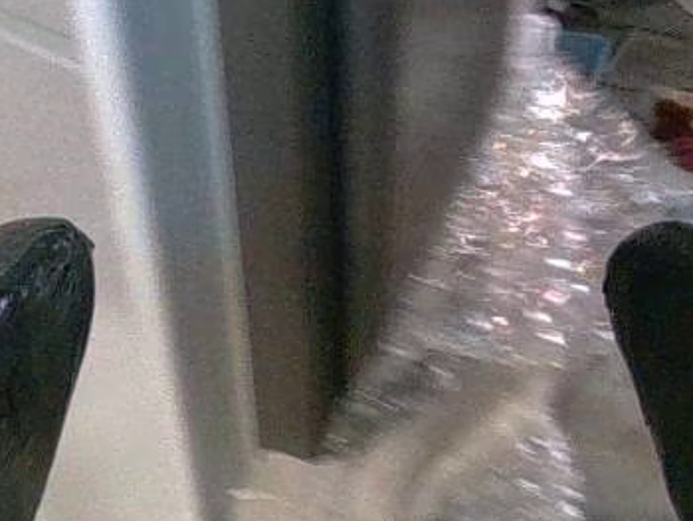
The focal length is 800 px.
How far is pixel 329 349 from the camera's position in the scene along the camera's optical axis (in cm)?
18.7

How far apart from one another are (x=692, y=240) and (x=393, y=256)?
80mm

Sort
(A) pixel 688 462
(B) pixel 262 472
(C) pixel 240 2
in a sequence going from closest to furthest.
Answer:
(A) pixel 688 462 → (C) pixel 240 2 → (B) pixel 262 472

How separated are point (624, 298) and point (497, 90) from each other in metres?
0.07

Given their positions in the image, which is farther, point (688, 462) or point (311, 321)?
point (311, 321)

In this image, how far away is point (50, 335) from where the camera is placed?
8.3 cm

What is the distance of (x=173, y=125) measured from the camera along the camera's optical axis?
0.510 ft

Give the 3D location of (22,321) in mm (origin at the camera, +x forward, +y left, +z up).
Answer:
(74, 31, -6)

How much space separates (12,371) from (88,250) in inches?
1.14

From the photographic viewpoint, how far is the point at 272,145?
156mm

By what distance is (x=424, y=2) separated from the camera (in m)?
0.14

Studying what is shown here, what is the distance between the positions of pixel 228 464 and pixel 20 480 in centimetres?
14.9

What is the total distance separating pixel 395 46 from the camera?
14.0 cm

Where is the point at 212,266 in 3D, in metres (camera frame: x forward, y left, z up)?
(0.178, 0.030, -0.001)

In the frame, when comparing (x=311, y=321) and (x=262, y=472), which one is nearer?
(x=311, y=321)

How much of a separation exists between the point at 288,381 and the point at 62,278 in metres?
0.11

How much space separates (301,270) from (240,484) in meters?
0.08

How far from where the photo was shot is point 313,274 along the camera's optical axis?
0.17m

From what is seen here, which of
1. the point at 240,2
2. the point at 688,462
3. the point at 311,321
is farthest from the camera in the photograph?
the point at 311,321

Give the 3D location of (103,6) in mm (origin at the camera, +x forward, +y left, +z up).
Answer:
(142, 45, 47)

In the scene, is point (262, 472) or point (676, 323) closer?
point (676, 323)

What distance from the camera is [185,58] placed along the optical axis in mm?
147

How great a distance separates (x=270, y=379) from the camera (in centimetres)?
19.8
